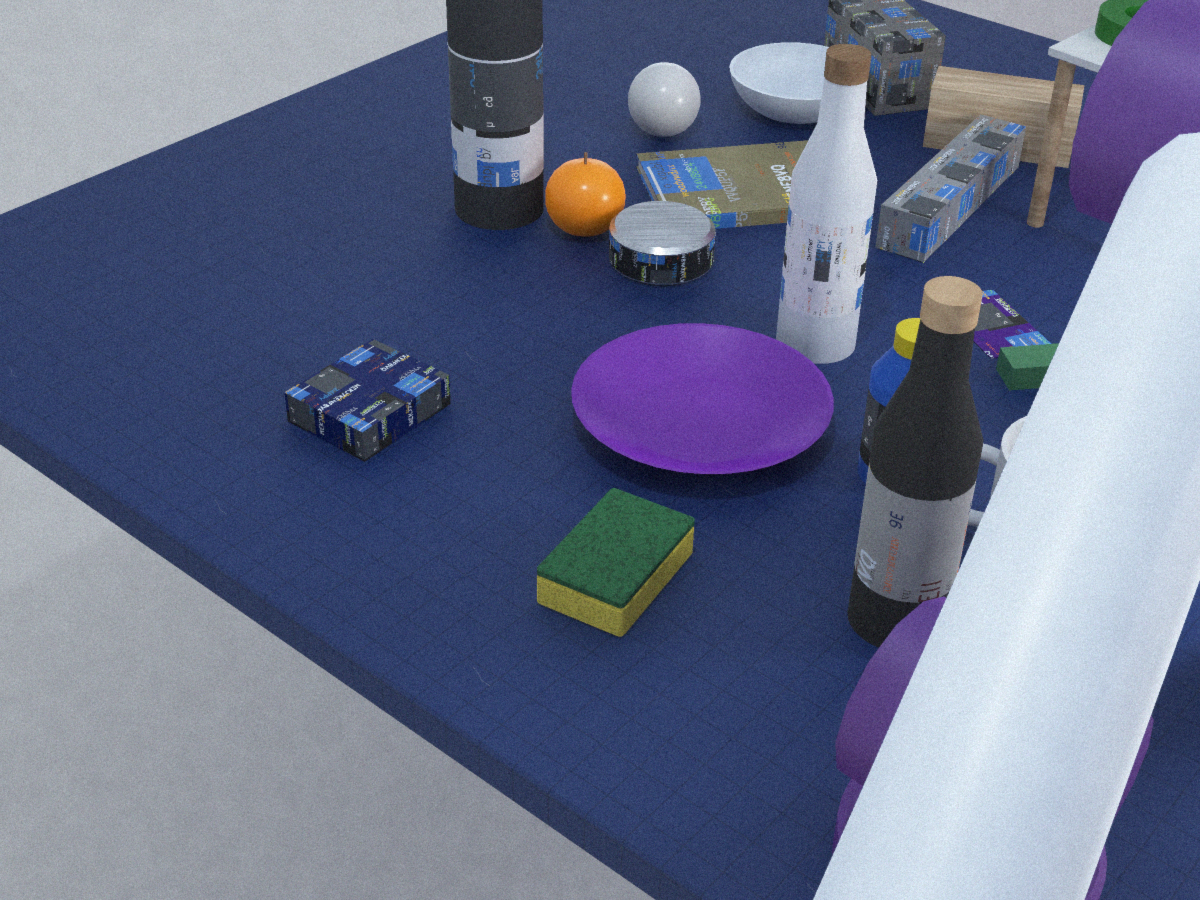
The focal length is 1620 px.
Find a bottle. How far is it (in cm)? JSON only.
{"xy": [920, 470], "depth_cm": 87.6}
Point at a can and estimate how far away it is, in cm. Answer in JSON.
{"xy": [661, 243], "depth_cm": 126.9}
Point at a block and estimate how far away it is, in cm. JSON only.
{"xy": [998, 102], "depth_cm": 144.4}
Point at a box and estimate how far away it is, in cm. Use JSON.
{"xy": [892, 49], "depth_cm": 150.2}
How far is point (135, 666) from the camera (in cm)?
206.7
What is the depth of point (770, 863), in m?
0.831
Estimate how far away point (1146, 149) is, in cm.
65.5
